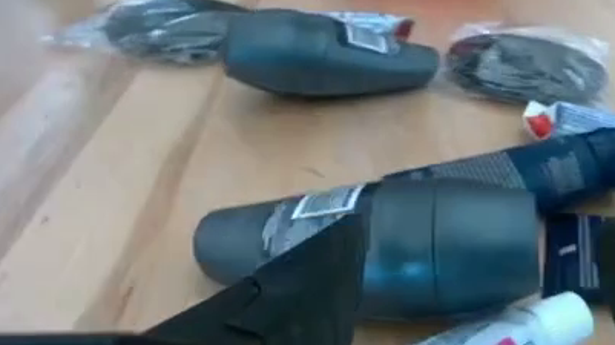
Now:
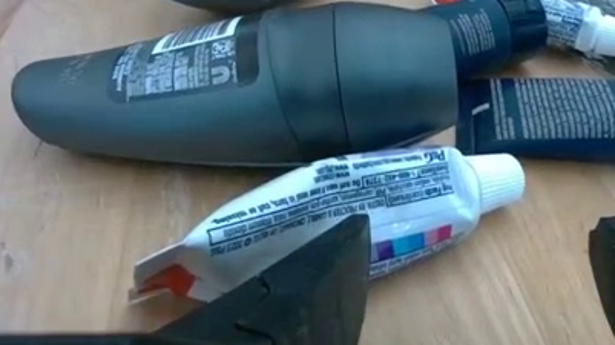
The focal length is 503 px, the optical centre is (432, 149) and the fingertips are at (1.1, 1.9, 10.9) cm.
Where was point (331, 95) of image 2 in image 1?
[427, 265]
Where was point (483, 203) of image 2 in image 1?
[552, 344]
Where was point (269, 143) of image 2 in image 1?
[375, 300]
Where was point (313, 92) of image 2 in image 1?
[412, 262]
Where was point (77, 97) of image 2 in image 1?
[236, 251]
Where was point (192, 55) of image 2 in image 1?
[321, 224]
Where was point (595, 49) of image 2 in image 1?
out of view
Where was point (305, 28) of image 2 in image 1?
[409, 207]
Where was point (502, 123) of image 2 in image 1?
[586, 269]
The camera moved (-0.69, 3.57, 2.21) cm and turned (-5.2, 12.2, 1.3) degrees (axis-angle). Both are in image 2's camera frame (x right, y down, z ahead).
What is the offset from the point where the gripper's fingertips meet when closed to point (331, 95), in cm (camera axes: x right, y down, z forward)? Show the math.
Match in image 1: (427, 265)
Lens distortion: small
With the camera's turn undone = (427, 265) rotated by (5.2, -12.2, -1.3) degrees = (321, 221)
Shift in y = 221 - 95 = 126 px
Pixels from centre = 221 - 149 = 72 px
Depth = (focal length * move down - pixels from centre * move ahead) / shift = (503 * 3.57 - 72 * 2.21) / 126 = (1795.71 - 159.12) / 126 = 1636.59 / 126 = 13.0 cm
Right of the camera = (x - centre x) * depth / focal length = (331 - 432) * 13.0 / 503 = -2.6 cm
Down from the camera = (y - centre y) * depth / focal length = (95 - 149) * 13.0 / 503 = -1.4 cm
Offset = (right, down, depth) - fingertips = (-2.6, -1.4, 13.0) - (1.1, 1.9, 10.9) = (-3.7, -3.3, 2.1) cm
Would the fingertips close on that exact spot? no
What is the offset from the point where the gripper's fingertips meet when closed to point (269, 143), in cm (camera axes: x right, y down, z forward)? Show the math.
Match in image 1: (375, 300)
Lens distortion: small
With the camera's turn undone = (375, 300) rotated by (5.2, -12.2, -1.3) degrees = (268, 260)
Shift in y = 260 - 143 = 117 px
Pixels from centre = 260 - 149 = 111 px
Depth = (focal length * move down - pixels from centre * move ahead) / shift = (503 * 3.57 - 111 * 2.21) / 117 = (1795.71 - 245.31) / 117 = 1550.4 / 117 = 13.3 cm
Right of the camera = (x - centre x) * depth / focal length = (269 - 432) * 13.3 / 503 = -4.3 cm
Down from the camera = (y - centre y) * depth / focal length = (143 - 149) * 13.3 / 503 = -0.2 cm
Offset = (right, down, depth) - fingertips = (-4.3, -0.2, 13.3) - (1.1, 1.9, 10.9) = (-5.4, -2.1, 2.4) cm
Would the fingertips close on that exact spot? no
